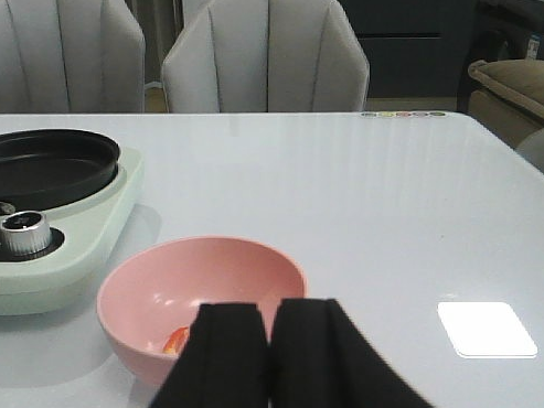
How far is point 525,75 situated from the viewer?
1472 mm

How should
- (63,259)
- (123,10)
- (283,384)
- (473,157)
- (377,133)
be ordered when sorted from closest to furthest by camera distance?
(283,384) < (63,259) < (473,157) < (377,133) < (123,10)

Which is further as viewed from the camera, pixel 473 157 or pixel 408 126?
pixel 408 126

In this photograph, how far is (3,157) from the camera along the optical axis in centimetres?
54.3

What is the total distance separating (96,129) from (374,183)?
0.43 meters

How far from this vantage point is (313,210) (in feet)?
1.92

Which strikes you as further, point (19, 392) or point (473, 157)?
point (473, 157)

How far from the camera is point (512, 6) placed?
6.195 ft

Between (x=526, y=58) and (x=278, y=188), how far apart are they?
55.20 inches

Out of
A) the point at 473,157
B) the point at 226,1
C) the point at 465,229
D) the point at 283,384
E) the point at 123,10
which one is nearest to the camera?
the point at 283,384

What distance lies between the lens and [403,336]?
0.40m

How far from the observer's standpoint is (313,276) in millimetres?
472

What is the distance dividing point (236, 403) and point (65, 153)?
0.53 m

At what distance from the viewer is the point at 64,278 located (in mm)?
371

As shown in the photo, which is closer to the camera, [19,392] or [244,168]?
[19,392]

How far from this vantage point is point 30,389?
349mm

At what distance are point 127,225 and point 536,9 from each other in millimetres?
1645

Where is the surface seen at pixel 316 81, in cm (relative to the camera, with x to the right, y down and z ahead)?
(10.5, -29.3, 129.3)

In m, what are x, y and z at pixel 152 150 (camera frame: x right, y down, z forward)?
(-0.165, -0.074, 0.746)

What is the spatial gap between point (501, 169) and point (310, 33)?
28.33 inches

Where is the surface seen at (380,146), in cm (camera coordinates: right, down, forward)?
(15.2, -8.1, 76.6)

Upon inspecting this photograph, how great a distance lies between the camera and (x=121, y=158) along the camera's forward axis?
0.55 meters

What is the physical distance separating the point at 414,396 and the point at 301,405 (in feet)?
0.06
